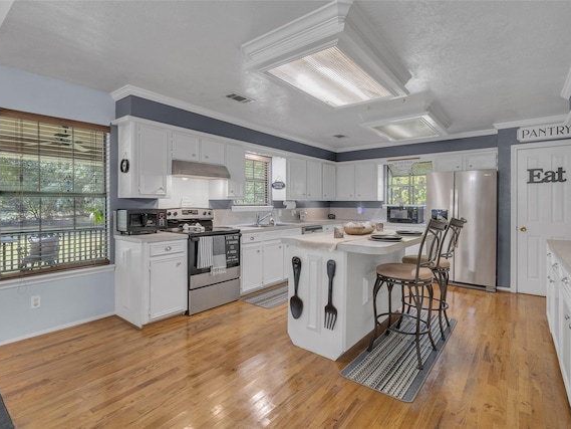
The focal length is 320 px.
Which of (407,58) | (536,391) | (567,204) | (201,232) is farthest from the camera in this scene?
(567,204)

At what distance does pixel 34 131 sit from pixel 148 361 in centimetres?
247

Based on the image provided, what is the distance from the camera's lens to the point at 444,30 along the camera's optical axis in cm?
230

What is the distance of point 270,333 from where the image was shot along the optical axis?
3135 millimetres

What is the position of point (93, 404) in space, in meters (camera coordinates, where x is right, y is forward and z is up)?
(-1.23, 1.99, -1.22)

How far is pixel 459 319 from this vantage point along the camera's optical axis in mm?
3571

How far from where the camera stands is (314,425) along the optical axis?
1.85 meters

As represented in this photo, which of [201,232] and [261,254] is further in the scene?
[261,254]

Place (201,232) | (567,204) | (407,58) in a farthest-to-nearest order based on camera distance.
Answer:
1. (567,204)
2. (201,232)
3. (407,58)

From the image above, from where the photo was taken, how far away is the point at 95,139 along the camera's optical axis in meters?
3.48

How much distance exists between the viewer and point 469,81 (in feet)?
10.6

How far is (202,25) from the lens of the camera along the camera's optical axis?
2210mm

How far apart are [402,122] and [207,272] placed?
9.37 feet

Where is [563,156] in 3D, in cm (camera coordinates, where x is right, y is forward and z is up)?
(375, 444, 79)

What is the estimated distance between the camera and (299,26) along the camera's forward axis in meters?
2.13

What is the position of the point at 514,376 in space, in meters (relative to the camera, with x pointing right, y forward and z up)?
(1.70, 2.43, -1.20)

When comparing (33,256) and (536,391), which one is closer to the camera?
(536,391)

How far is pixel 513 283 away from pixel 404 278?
3.29 meters

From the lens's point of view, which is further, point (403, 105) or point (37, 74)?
point (403, 105)

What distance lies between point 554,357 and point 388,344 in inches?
51.4

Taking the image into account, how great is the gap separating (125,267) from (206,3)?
2700 mm

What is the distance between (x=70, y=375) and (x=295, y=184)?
4343mm

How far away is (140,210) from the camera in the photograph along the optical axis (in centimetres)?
347
